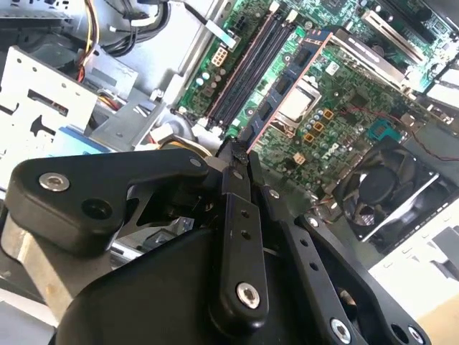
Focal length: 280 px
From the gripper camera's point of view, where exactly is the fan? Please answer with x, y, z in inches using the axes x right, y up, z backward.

(6.1, -0.7, -11.4)

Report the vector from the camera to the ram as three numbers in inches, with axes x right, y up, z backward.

(1.3, 2.0, -6.3)

